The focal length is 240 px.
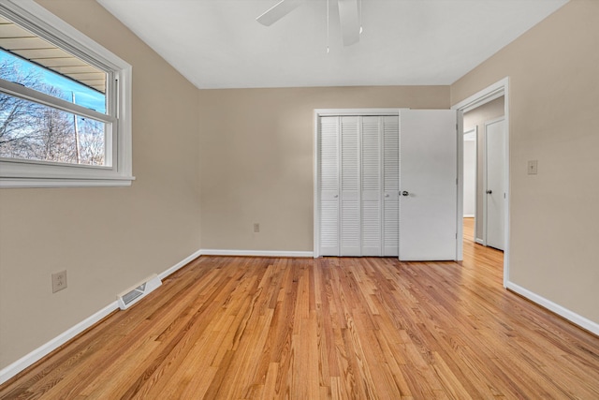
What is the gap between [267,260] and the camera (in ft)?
10.8

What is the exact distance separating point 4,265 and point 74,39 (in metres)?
1.45

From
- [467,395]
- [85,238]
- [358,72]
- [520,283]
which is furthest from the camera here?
[358,72]

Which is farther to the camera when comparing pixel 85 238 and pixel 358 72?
pixel 358 72

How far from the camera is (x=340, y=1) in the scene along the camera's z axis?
1.54 meters

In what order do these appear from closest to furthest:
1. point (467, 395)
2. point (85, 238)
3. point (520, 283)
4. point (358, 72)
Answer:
point (467, 395) → point (85, 238) → point (520, 283) → point (358, 72)

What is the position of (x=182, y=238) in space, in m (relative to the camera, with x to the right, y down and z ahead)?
(-1.45, 0.48, 3.02)

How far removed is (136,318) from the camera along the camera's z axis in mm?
1843

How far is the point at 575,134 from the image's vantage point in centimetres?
179

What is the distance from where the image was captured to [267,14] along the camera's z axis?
1.60 metres

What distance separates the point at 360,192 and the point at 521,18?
7.16 feet

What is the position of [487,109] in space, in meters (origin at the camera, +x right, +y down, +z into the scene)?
(3.16, -1.53, 4.11)

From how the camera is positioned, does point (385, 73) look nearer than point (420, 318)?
No

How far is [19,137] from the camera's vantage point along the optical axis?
139 cm

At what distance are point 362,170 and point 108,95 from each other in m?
2.83

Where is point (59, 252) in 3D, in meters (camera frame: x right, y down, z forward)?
(-1.53, 0.33, 1.55)

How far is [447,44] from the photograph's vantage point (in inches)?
93.1

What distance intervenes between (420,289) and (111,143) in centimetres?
304

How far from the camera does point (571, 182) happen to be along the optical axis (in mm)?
1815

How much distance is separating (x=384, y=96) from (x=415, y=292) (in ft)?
8.14

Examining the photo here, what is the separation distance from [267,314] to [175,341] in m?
0.64

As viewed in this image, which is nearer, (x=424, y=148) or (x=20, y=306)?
(x=20, y=306)

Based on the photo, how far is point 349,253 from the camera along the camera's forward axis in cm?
344
